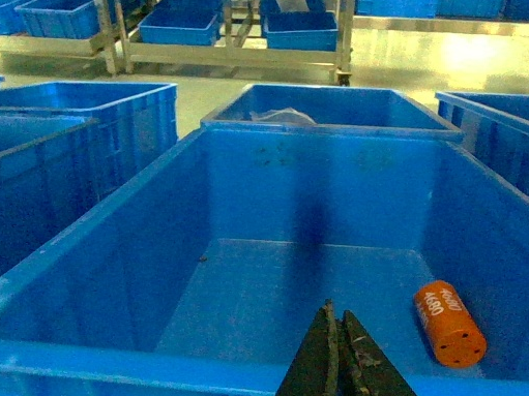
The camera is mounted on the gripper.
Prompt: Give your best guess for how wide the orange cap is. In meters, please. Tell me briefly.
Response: It measures about 0.043 meters.

